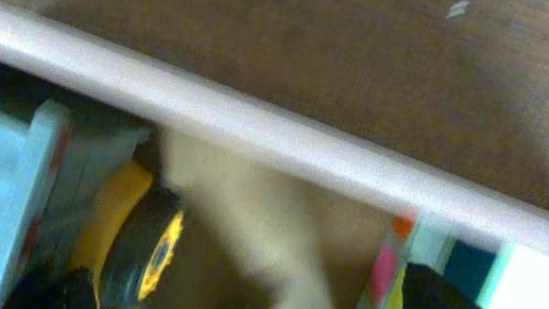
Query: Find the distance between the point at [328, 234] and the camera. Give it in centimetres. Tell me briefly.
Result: Approximately 15 cm.
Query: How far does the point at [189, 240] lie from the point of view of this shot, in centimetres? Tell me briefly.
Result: The point at [189, 240] sits about 15 cm away.
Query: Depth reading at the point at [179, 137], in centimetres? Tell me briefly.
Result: Maybe 14 cm.
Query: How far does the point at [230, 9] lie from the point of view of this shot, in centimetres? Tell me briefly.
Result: 14 cm.
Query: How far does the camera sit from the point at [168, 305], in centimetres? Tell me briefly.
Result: 15 cm from the camera.
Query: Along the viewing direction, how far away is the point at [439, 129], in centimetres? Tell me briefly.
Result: Looks like 15 cm.
